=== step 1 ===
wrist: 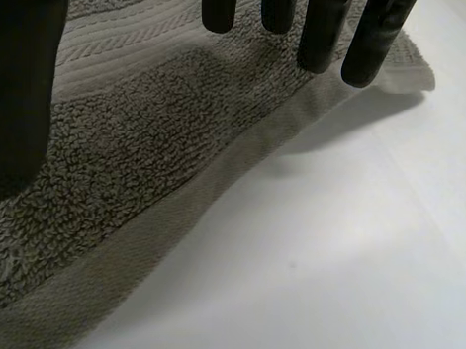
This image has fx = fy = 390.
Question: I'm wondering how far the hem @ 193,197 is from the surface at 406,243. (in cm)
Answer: ~13.2cm.

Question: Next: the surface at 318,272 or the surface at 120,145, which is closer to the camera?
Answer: The surface at 120,145.

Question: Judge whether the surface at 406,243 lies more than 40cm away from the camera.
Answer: No.

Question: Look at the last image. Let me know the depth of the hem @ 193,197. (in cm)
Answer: ~16.0cm.

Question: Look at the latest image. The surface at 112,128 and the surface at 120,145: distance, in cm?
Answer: ~0.8cm.

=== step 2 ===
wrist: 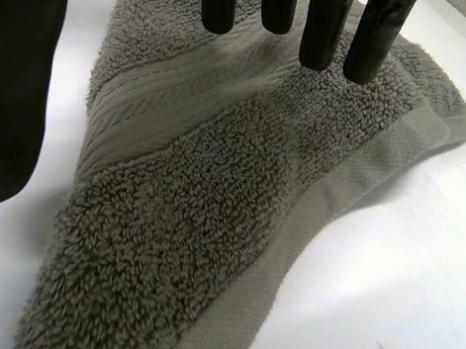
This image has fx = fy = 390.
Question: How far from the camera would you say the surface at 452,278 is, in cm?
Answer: ~20.2cm.

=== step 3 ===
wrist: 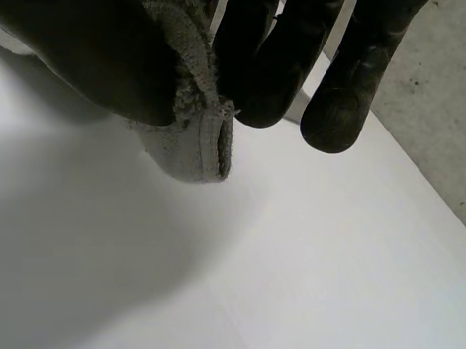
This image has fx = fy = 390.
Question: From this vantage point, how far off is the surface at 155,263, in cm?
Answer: ~16.9cm.

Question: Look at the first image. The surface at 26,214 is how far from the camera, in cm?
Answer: ~12.4cm.

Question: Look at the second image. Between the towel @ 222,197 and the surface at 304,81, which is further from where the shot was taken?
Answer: The surface at 304,81.

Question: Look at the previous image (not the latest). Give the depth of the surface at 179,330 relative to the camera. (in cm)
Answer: ~11.2cm.

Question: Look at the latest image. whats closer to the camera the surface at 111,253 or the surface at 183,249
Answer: The surface at 111,253.

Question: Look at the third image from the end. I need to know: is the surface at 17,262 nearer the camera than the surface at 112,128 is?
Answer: Yes.

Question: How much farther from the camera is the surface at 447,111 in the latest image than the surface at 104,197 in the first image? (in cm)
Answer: 46.1cm.

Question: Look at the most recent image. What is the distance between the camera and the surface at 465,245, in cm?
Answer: ~54.9cm.

